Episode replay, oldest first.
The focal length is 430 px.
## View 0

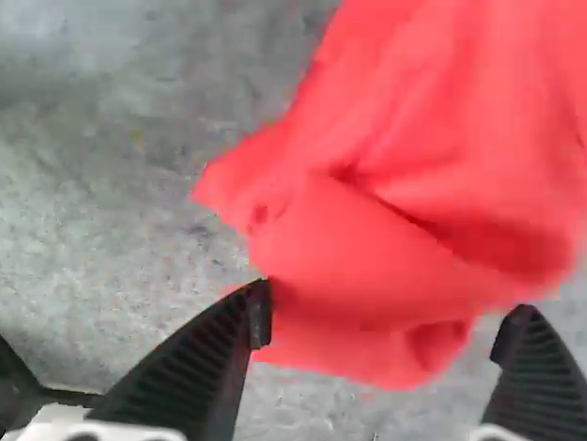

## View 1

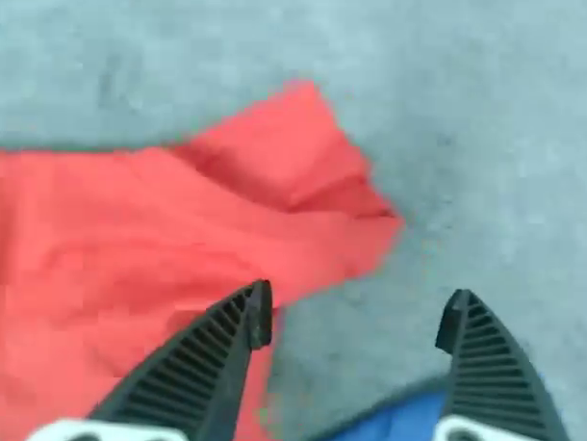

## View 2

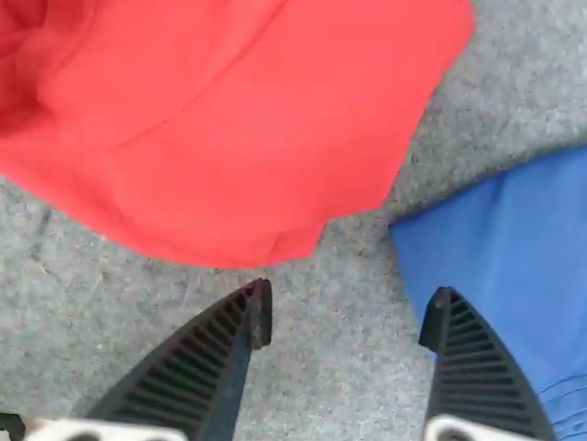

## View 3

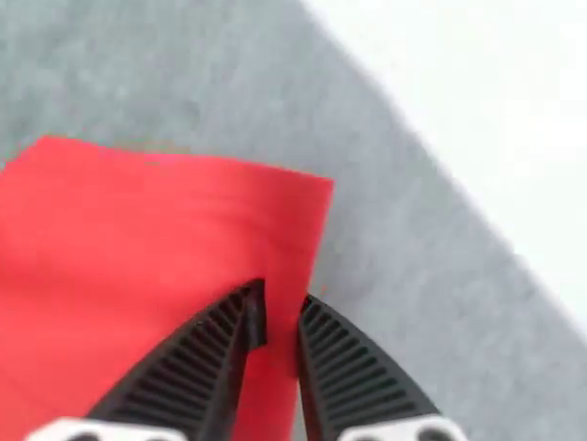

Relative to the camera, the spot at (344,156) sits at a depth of 24.6 cm.
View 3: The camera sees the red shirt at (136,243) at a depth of 16.8 cm.
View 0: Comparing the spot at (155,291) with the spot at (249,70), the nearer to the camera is the spot at (249,70).
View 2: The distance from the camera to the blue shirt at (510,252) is 21.4 cm.
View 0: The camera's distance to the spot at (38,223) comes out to 21.4 cm.
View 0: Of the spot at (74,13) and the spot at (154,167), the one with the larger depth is the spot at (154,167).
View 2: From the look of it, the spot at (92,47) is 18.2 cm from the camera.
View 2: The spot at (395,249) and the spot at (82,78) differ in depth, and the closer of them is the spot at (82,78).
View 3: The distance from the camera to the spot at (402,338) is 25.7 cm.
